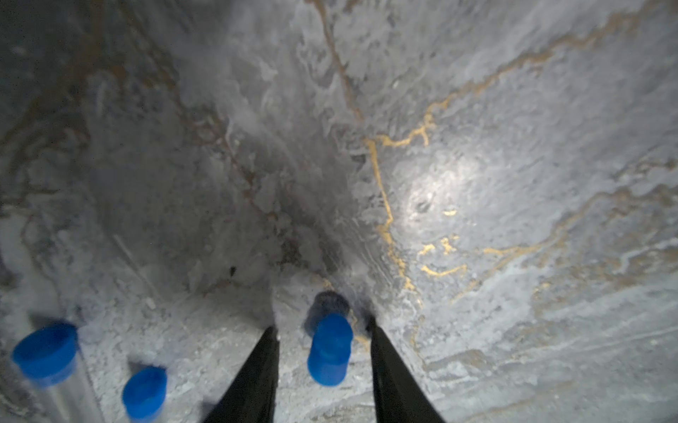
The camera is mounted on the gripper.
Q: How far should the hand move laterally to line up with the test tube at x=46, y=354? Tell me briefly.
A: Probably 0.117 m left.
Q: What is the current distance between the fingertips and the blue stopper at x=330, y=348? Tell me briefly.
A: I estimate 0.011 m.
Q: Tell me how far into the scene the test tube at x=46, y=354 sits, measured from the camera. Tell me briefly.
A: 0.098 m from the camera.
